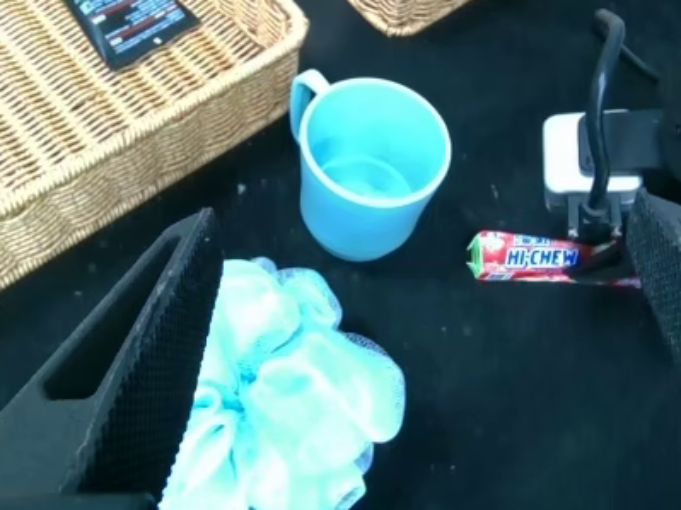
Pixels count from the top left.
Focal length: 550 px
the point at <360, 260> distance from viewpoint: 34.6 centimeters
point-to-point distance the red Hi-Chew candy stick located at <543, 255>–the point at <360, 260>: 11.4 centimeters
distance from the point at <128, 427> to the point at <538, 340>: 30.9 centimeters
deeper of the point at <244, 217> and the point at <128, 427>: the point at <244, 217>
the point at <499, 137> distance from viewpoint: 40.7 centimeters
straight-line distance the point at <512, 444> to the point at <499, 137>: 21.9 centimeters
